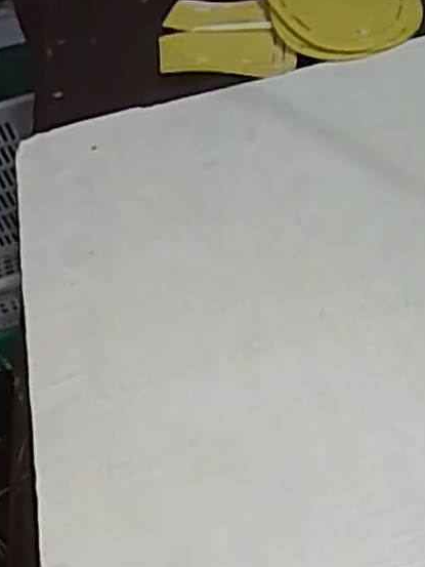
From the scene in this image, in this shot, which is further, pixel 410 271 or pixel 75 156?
pixel 75 156

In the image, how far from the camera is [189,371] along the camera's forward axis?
0.298 metres

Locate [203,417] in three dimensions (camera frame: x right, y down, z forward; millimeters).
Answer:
(-3, 54, 281)

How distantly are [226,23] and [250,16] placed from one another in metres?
0.016

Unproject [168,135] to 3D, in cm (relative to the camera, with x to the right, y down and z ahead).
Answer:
(-2.3, -8.0, 39.9)

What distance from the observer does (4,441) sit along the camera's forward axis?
1000mm

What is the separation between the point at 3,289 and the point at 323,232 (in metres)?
0.778

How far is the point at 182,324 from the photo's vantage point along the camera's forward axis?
0.315 meters

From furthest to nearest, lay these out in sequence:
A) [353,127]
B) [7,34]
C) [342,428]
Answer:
[7,34], [353,127], [342,428]

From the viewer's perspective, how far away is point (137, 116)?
1.374 feet

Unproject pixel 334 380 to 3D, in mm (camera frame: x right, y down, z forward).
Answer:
(50, 40, 279)

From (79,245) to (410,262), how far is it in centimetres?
16.1

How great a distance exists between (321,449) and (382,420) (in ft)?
0.090

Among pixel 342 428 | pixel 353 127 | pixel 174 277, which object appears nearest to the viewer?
pixel 342 428

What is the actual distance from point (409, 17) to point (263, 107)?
122mm

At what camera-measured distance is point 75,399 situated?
0.299m

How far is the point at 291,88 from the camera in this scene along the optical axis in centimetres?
41.3

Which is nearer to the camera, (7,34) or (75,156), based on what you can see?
(75,156)

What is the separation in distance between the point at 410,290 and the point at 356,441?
79 mm

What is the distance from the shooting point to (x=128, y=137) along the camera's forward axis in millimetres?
407

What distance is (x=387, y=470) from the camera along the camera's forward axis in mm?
251

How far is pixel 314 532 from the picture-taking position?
24.0 cm
